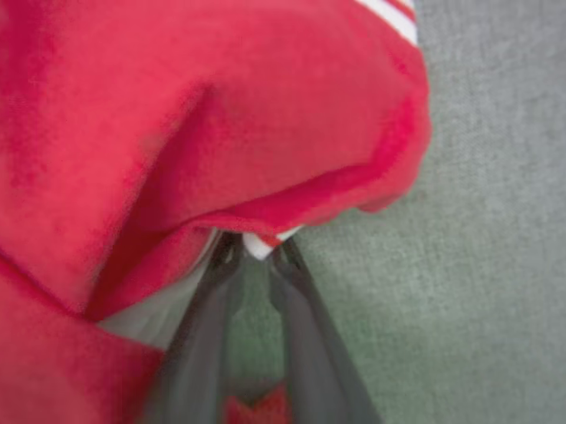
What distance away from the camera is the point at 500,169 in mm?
101

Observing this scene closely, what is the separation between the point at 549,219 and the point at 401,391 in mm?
83

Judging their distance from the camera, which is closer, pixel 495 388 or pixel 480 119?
pixel 480 119

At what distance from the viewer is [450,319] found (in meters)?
0.109

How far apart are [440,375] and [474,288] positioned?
37 millimetres

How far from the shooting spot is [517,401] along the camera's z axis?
4.95 inches

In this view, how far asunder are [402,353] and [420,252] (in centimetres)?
3.9

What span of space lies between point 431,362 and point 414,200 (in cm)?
6.3

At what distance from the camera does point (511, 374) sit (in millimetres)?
121

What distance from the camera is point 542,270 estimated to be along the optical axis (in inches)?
4.45

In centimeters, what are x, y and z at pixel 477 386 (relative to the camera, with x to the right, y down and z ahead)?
(7.7, 7.0, 11.9)

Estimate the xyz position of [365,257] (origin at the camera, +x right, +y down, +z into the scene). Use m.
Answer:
(0.027, 0.015, 0.097)

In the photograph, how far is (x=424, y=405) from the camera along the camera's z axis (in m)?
0.116

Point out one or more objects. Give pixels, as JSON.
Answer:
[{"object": "garment", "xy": [171, 118]}]

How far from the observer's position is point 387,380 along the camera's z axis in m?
0.110

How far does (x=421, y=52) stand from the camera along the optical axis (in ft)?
0.286

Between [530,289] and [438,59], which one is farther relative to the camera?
[530,289]

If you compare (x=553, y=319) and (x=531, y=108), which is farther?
(x=553, y=319)
